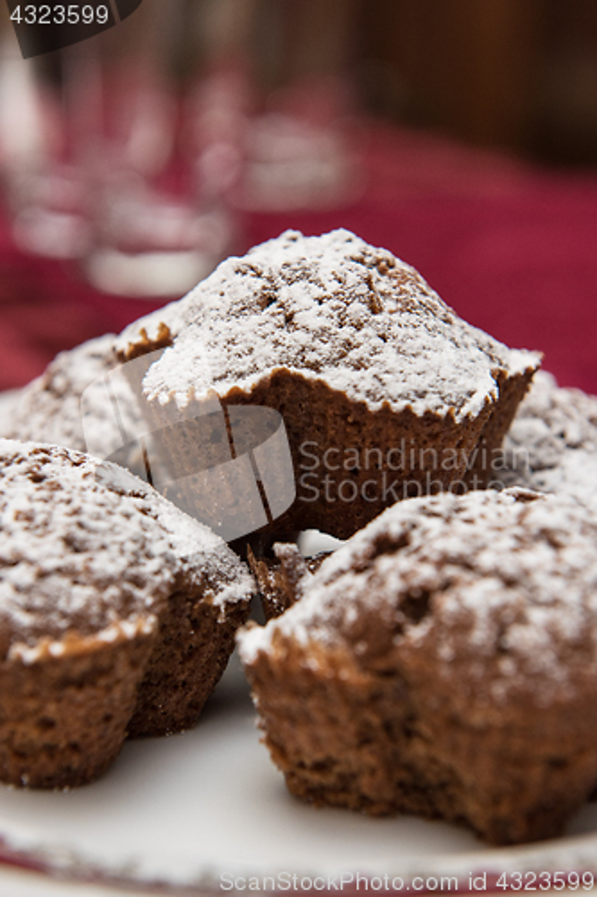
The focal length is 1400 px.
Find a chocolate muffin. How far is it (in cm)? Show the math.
Pixel: (328, 377)
Opposite edges: (117, 345), (515, 409)
Span in the image = √((515 - 117)² + (409 - 345)²) = 403 px
Real span ≈ 6.6 cm
Depth = focal length × real span / span in the image = 1400 × 6.6 / 403 = 22.9 cm
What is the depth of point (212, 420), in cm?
22.5
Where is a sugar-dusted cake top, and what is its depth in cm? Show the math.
Pixel: (321, 330)
Opposite edges: (124, 330), (536, 356)
Span in the image = √((536 - 124)² + (356 - 330)²) = 413 px
Real span ≈ 6.8 cm
Depth = focal length × real span / span in the image = 1400 × 6.8 / 413 = 23.1 cm
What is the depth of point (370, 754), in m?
0.189
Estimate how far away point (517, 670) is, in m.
0.177
